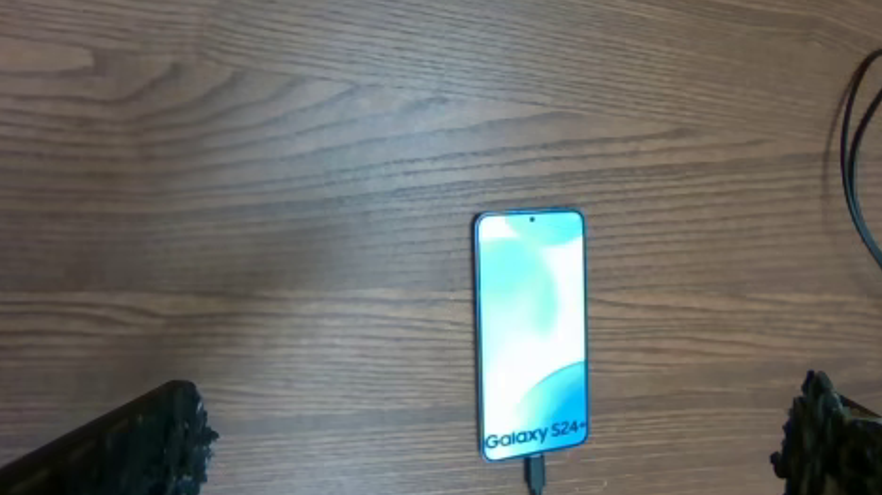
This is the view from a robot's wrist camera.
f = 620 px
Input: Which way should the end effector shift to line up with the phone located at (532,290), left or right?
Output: Right, no doubt.
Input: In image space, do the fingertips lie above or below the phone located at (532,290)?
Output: In the image, the fingertips are below the phone located at (532,290).
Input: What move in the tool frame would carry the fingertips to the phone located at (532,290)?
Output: It's 1.7 centimeters to the right, 15.2 centimeters down and 25.6 centimeters forward.
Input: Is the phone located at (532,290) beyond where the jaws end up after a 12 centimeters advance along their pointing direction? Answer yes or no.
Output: yes
